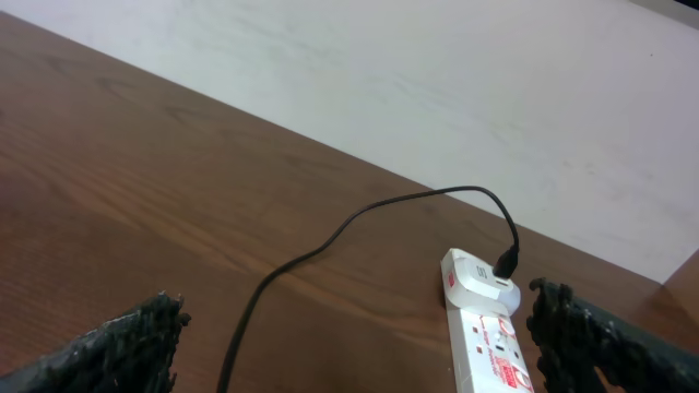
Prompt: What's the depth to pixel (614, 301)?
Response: 0.492 m.

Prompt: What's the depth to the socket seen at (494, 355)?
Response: 0.297 m.

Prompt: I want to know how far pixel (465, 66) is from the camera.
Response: 0.531 m.

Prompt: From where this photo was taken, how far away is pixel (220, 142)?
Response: 0.501 m.

